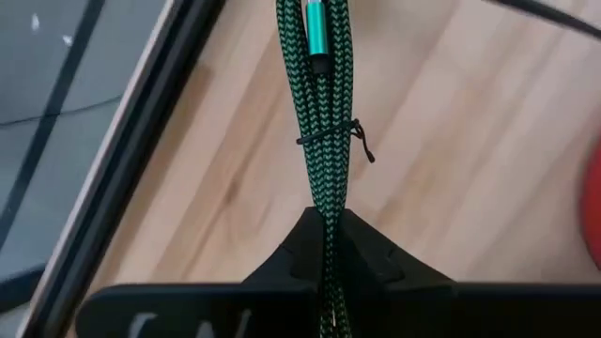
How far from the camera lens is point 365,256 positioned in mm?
71

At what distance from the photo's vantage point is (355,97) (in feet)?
0.548

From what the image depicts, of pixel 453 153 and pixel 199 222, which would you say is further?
pixel 199 222

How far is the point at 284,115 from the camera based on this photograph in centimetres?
17.6

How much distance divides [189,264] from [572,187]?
217mm

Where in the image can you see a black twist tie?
[331,130]

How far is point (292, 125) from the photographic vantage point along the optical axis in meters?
0.175

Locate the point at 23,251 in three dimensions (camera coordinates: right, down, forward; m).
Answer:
(-0.188, 0.053, 0.203)

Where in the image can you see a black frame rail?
(142,141)

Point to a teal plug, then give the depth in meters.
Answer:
(315, 33), 0.093 meters

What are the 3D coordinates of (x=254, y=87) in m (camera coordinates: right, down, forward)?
(-0.028, -0.049, 0.177)

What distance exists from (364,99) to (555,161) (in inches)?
3.95

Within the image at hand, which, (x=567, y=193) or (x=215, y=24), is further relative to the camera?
(x=215, y=24)

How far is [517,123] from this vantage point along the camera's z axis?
15.4 cm

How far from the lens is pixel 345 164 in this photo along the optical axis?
0.098 metres

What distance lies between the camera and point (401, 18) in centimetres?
16.1

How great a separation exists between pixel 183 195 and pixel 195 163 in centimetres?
2.2

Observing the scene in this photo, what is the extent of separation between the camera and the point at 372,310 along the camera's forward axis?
66mm

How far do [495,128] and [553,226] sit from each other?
0.190 ft
